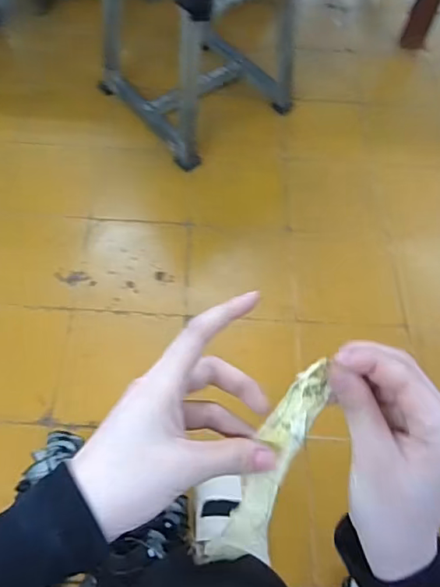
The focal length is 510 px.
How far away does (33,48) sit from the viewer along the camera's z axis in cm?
116.4

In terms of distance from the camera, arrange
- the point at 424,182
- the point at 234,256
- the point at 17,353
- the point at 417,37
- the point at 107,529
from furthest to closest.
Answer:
the point at 417,37
the point at 424,182
the point at 234,256
the point at 17,353
the point at 107,529

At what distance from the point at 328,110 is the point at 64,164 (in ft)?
2.00

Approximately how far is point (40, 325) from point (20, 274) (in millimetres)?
106

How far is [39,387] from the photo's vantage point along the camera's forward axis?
0.83 metres

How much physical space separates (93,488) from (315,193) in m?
0.88

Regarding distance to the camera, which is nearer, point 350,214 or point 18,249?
point 18,249

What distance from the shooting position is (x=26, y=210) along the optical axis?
96.4 centimetres

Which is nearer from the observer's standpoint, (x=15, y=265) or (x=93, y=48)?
(x=15, y=265)

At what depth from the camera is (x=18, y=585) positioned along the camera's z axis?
0.837ft

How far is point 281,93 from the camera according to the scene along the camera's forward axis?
1.12 m

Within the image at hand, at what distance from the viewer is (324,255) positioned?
97.8 cm

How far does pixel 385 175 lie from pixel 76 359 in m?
0.72

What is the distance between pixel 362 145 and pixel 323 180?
0.14 m

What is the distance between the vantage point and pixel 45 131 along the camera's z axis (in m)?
1.05

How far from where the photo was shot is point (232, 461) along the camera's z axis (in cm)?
29.0

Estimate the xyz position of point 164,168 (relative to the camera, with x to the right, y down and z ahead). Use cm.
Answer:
(-12.0, -27.1, 106.9)

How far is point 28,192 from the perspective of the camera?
97.7cm

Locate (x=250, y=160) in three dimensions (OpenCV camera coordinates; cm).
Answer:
(6.7, -29.5, 109.3)

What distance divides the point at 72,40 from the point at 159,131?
38.4cm

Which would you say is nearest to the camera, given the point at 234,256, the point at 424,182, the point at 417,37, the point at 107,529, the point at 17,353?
the point at 107,529

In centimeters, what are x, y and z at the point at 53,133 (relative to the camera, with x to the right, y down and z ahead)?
(-36.0, -34.6, 105.2)
